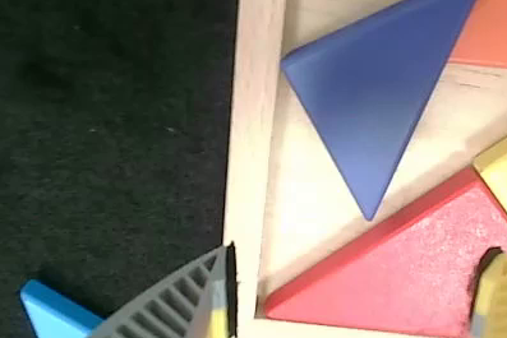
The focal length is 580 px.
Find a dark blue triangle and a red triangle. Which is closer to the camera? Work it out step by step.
Dark blue triangle: at (362, 80), depth ≈ 13.0 cm
Red triangle: at (401, 277), depth ≈ 15.6 cm
Depths: 13.0 < 15.6
Answer: dark blue triangle
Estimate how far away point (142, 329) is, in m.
0.098
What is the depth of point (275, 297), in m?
0.164
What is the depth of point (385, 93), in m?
0.131
